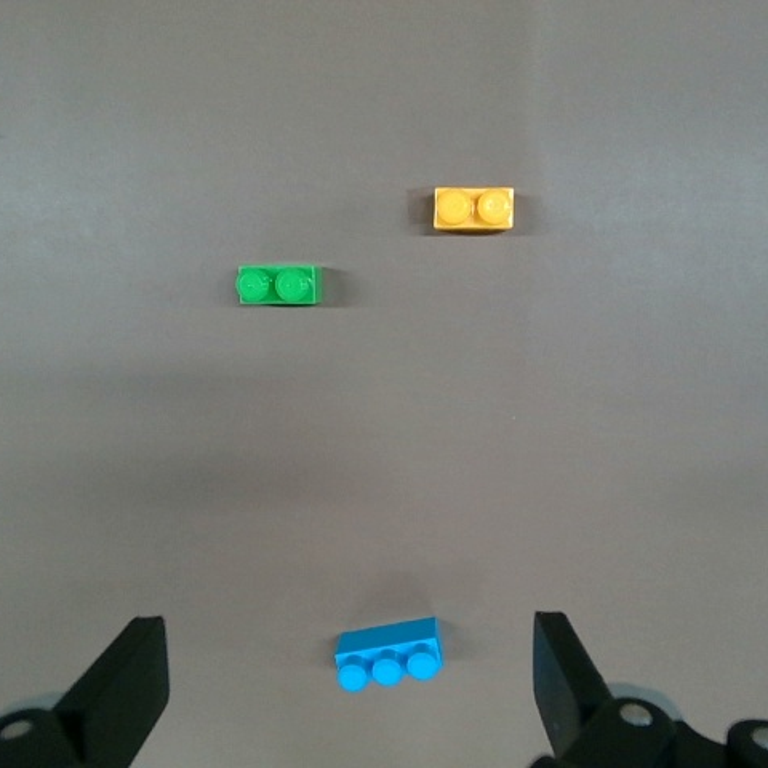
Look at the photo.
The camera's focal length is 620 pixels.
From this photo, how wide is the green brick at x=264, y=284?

approximately 3.2 centimetres

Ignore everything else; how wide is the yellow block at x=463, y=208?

approximately 3.4 centimetres

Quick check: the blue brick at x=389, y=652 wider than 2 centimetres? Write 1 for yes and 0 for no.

1

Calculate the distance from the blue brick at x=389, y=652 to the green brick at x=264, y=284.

approximately 33.9 centimetres

